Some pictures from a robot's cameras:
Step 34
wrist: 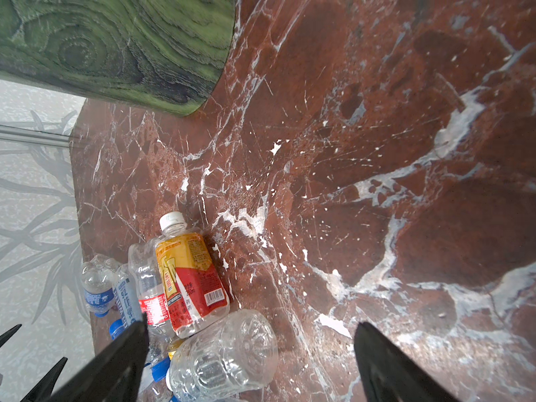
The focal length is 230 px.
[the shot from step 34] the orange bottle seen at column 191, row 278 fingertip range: 0.166 m
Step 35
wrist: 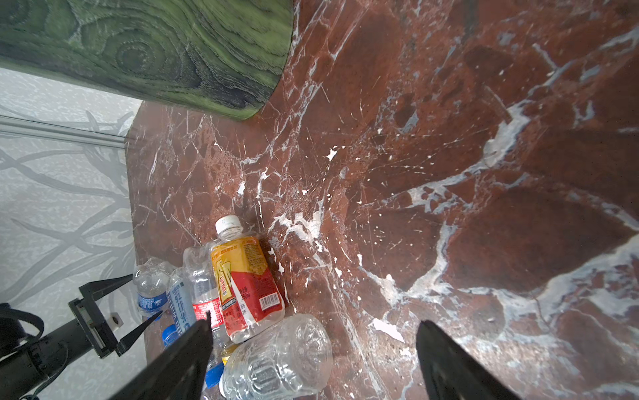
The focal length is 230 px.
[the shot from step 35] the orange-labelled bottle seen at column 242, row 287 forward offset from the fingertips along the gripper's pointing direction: 0.116 m
